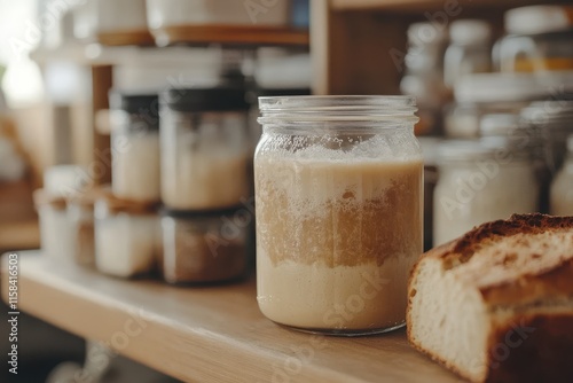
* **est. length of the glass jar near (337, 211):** 14 centimeters
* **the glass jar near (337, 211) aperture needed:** 10 centimeters
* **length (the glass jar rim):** 10 centimeters
